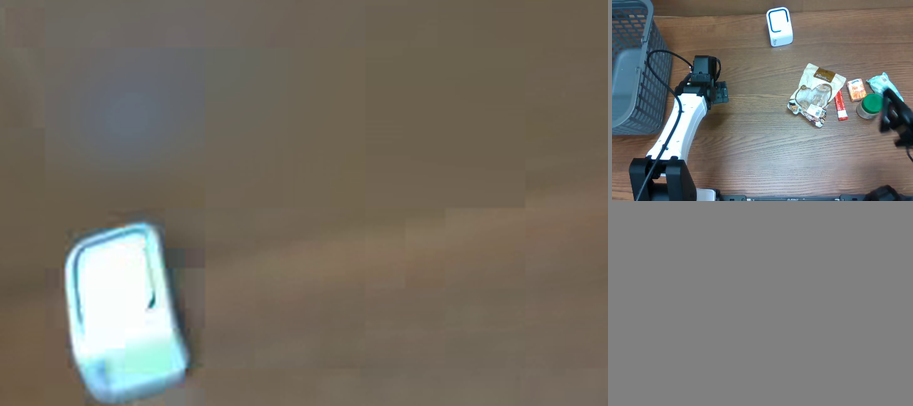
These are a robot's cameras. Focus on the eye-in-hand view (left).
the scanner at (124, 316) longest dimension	0.15 m
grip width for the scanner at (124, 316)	0.10 m
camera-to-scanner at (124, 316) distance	0.70 m
